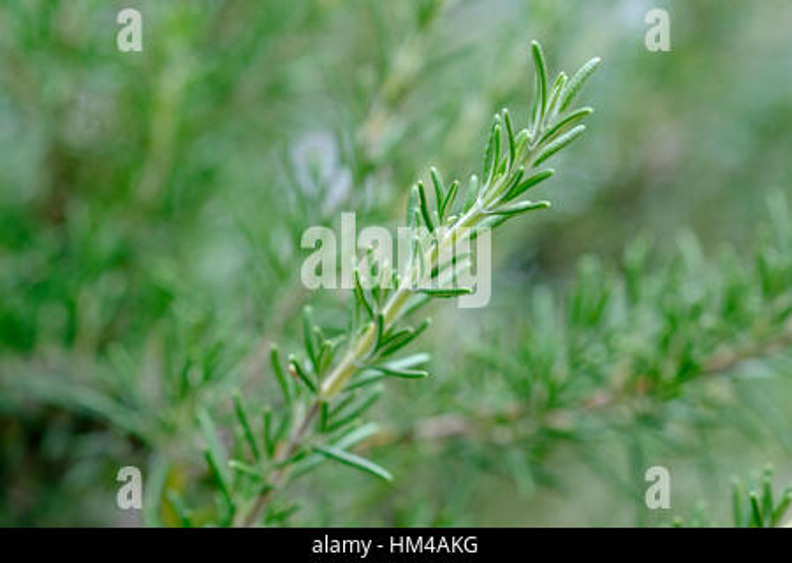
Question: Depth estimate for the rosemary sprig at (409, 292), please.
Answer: About 26.4cm from the camera.

